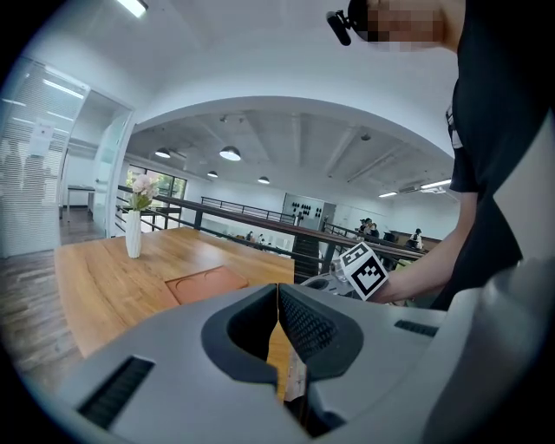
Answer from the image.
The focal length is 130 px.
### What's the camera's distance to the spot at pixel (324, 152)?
415.5 centimeters

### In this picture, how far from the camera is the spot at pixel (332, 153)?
405.7 centimeters

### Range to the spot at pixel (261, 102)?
111.4 centimeters

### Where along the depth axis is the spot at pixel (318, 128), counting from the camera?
302.9 centimeters

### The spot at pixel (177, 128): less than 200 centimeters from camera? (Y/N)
N

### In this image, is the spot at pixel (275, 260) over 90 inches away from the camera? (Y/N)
N

